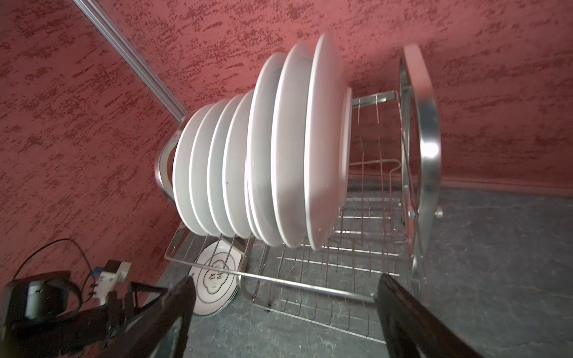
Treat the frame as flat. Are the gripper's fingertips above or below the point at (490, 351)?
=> above
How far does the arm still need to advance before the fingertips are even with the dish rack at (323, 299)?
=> 233 millimetres
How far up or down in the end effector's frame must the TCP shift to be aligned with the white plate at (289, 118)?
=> up by 58 millimetres
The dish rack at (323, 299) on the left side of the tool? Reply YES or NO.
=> NO
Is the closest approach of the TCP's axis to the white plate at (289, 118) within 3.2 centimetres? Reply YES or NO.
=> NO
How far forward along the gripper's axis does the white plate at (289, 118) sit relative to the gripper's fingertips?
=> 81 millimetres
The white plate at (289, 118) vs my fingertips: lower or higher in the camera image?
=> higher
